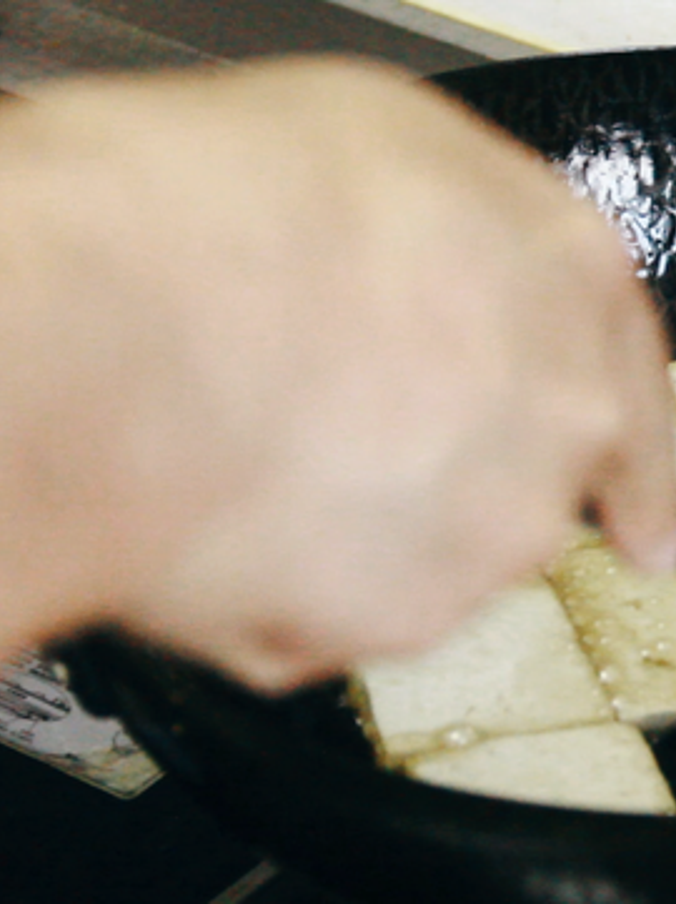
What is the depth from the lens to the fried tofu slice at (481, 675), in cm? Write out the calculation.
Opposite edges: (374, 747), (580, 646)
Real size across the line of sight ≈ 4.8 cm
Size in the image = √((580 − 374)² + (747 − 646)²) = 229 px
Focal length ≈ 3250 px
Distance = focal length × real size / size in the image = 3250 × 4.8 / 229 = 68.1 cm
